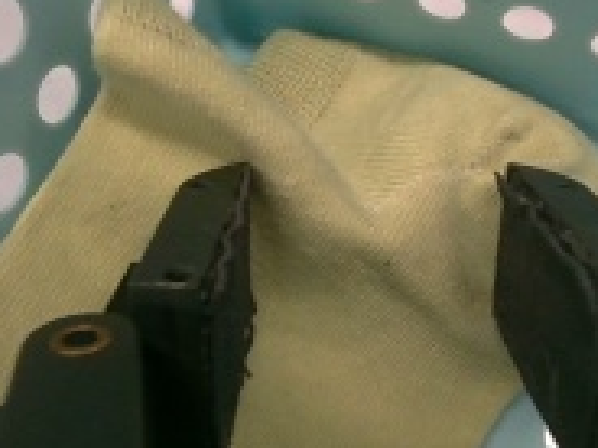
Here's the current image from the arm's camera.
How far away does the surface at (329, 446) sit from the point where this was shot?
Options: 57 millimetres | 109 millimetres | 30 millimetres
109 millimetres
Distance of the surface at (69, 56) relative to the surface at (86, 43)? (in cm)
0.4 centimetres
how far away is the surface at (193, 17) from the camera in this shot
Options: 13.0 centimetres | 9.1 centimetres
13.0 centimetres
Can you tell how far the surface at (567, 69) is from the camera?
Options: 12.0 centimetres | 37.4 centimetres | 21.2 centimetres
12.0 centimetres
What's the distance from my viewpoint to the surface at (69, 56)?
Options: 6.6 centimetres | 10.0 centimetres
10.0 centimetres
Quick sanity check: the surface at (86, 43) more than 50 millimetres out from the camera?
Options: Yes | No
Yes
